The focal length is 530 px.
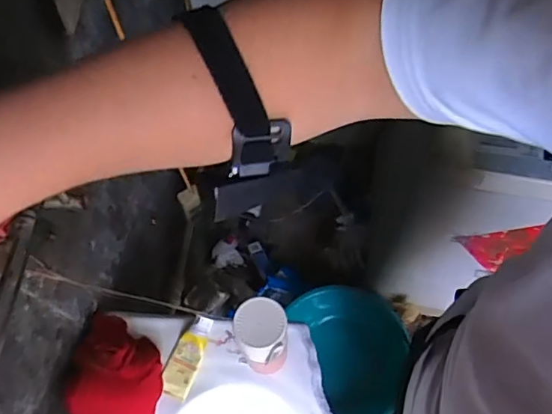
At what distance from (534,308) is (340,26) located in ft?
0.672

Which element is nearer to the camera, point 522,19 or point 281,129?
point 522,19

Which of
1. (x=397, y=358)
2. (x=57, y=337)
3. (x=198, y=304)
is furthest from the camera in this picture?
(x=397, y=358)

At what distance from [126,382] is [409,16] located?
611mm

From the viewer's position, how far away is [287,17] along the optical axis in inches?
11.67

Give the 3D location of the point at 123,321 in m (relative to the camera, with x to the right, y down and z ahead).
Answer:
(-0.235, 0.177, 0.820)

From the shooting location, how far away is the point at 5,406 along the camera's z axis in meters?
0.599

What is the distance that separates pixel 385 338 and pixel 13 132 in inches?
55.04

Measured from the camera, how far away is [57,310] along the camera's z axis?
2.331 feet

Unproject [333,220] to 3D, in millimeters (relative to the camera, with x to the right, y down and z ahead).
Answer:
(181, 42, 1634)

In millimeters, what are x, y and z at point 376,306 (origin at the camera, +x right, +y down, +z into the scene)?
(284, 282, 1470)

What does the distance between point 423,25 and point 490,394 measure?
245mm

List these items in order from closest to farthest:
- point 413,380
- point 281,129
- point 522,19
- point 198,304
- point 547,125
point 522,19 → point 547,125 → point 281,129 → point 413,380 → point 198,304

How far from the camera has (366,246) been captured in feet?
5.421

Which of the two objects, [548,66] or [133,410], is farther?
[133,410]

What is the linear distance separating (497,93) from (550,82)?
27 millimetres

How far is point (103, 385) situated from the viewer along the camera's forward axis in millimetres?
697

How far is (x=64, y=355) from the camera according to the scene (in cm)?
72.5

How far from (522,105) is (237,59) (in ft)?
0.507

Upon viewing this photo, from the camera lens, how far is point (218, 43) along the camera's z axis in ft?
0.957

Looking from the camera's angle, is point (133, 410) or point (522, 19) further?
point (133, 410)

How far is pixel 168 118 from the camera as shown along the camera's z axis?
0.285m

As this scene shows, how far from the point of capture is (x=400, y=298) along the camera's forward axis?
4.629ft
